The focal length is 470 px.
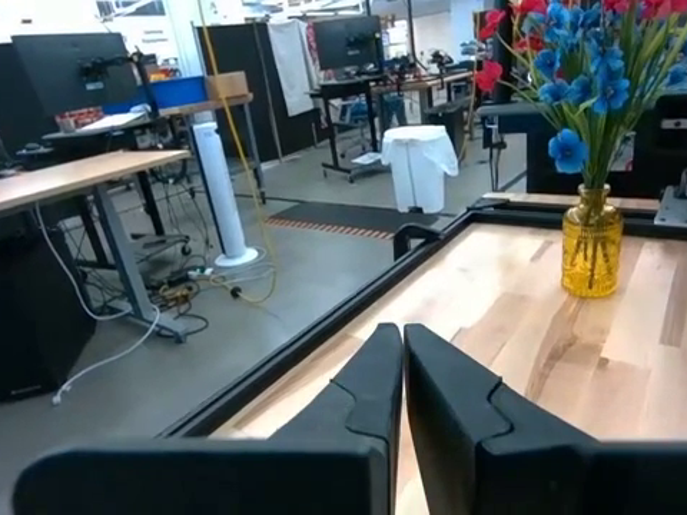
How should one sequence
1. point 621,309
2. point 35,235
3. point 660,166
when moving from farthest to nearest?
point 35,235 → point 660,166 → point 621,309

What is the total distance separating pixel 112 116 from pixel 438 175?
2.205m

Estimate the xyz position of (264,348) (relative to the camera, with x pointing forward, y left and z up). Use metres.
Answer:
(2.147, 0.363, -0.419)

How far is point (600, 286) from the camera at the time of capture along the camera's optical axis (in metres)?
0.528

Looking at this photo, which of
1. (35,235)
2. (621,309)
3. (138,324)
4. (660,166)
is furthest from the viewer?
(138,324)

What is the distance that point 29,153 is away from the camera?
2.851 m

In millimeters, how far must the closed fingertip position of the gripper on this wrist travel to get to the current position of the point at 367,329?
443

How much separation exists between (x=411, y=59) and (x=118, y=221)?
146.35 inches

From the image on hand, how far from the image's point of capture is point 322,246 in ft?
10.587

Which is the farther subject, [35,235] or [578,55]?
[35,235]

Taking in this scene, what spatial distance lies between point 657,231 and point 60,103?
3.073 m

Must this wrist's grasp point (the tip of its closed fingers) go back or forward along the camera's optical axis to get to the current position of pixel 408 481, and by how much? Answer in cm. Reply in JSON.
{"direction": "forward", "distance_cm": 23.4}

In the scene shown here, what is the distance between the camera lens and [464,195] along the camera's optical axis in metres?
3.707

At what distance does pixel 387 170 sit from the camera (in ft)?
15.854

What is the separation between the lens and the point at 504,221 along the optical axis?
0.787 metres

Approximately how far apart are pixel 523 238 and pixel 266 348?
1619mm

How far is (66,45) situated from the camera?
274.3 centimetres

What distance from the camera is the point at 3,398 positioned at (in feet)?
6.686

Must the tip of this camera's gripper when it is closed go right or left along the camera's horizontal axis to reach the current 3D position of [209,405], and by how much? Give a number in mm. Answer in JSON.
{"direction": "left", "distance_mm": 140}

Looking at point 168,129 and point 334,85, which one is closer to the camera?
point 168,129

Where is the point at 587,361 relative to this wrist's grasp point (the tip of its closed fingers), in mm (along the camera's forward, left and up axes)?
(325, -220, -80)

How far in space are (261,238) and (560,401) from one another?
3.272 meters

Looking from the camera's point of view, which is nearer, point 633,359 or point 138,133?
point 633,359

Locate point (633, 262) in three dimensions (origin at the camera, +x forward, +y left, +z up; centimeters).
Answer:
(59.3, -38.2, -0.7)

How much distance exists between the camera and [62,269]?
2.305 metres

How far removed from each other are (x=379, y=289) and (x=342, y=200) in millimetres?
3532

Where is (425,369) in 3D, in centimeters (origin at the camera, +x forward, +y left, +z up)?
(8.1, -1.5, -2.0)
